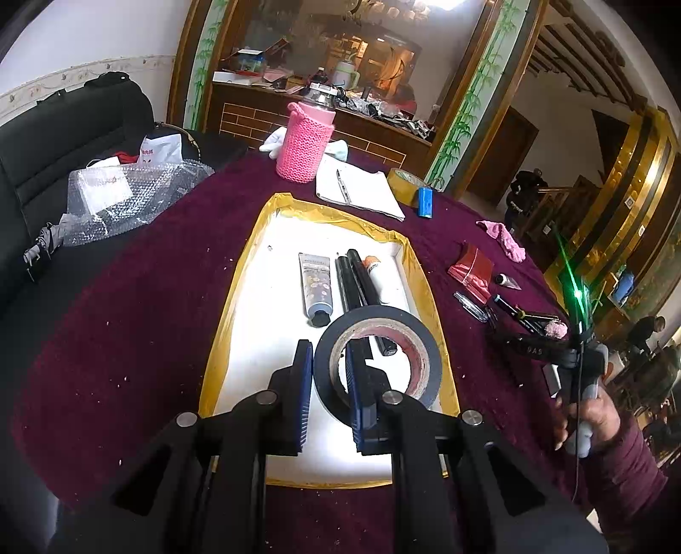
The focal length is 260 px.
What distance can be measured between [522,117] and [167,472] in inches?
219.72

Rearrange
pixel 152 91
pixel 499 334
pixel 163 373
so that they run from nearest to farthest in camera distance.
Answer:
pixel 163 373
pixel 499 334
pixel 152 91

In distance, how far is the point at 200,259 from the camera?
250 mm

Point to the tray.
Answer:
[238, 298]

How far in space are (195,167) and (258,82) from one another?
0.626 meters

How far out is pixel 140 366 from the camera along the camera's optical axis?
0.154m

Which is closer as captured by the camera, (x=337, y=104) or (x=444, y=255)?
(x=444, y=255)

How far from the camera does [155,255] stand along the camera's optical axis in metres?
0.233

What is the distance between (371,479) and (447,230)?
1.694 feet

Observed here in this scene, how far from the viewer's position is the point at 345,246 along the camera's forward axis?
0.335 meters

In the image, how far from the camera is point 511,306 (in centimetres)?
37.7

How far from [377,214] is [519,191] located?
3.124 meters

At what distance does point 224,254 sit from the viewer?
0.872 feet

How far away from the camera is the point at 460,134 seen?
116.8cm

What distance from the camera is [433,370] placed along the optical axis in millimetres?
113

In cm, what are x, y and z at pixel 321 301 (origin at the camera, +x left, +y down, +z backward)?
(0.6, 2.0, -23.6)

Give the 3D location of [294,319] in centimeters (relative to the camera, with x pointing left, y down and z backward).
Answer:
(3.0, 3.6, -23.4)

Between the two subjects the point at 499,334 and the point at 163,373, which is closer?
the point at 163,373
